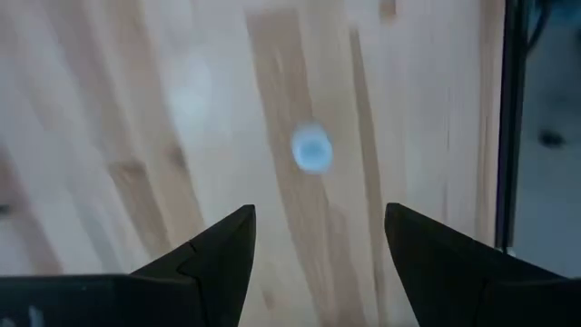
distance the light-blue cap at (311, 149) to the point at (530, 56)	23.1 centimeters
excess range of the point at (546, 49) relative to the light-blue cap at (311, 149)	75.7 centimeters
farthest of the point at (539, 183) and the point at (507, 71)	the point at (539, 183)
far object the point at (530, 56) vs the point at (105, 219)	the point at (105, 219)
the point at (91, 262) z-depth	33.3 centimeters
